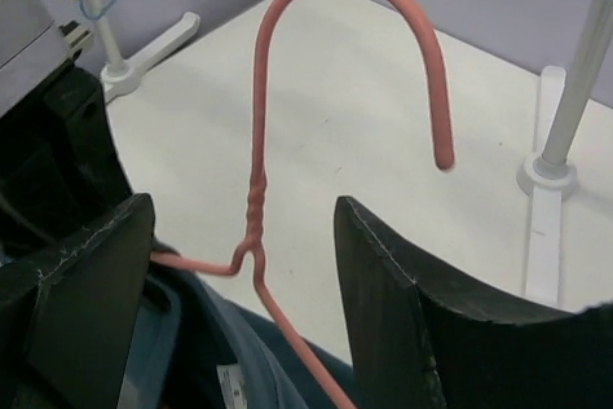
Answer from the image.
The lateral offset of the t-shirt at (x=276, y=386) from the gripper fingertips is 13 millimetres to the right.
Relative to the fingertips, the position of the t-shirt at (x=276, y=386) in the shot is lower.
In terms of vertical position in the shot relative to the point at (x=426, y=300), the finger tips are further up.
